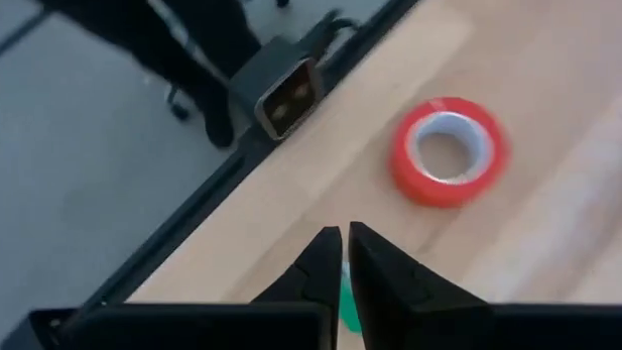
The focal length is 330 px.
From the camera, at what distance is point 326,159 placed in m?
0.218

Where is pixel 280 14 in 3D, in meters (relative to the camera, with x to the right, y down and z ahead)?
(-0.085, -0.452, 0.922)

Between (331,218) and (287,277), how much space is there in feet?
0.458

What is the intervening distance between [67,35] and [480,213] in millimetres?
1283

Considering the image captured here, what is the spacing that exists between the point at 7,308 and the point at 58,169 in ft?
1.159

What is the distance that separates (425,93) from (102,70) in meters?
1.041

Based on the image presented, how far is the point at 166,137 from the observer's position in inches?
33.71

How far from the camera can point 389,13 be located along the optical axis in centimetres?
23.8

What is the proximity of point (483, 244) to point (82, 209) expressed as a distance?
94.2cm

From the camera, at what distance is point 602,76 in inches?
8.17

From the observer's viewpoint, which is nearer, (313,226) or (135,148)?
(313,226)

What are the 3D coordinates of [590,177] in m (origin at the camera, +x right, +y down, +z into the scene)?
(0.164, 0.001, 0.190)

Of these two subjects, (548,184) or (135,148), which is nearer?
(548,184)

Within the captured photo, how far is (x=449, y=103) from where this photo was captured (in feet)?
0.613

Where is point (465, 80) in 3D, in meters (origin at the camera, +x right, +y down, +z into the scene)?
(0.104, -0.064, 0.221)

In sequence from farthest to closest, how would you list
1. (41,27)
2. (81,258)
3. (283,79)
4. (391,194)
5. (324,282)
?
1. (41,27)
2. (81,258)
3. (391,194)
4. (283,79)
5. (324,282)

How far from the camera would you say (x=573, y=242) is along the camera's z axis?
18.1 centimetres

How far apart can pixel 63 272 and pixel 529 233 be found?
97.1 centimetres

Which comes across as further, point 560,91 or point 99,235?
point 99,235

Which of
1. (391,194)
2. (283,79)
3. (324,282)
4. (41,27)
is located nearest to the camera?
(324,282)

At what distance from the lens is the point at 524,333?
3.5cm

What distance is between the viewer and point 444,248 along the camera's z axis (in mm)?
190

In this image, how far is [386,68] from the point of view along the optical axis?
23.3 centimetres
